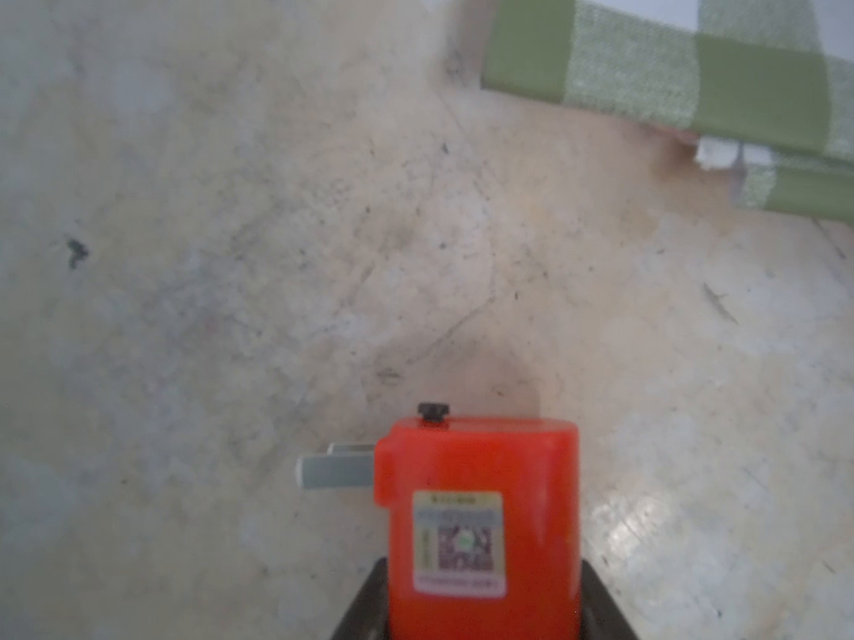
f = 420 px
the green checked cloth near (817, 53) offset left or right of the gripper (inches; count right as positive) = +3.3
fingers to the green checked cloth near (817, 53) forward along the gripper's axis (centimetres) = 5.5
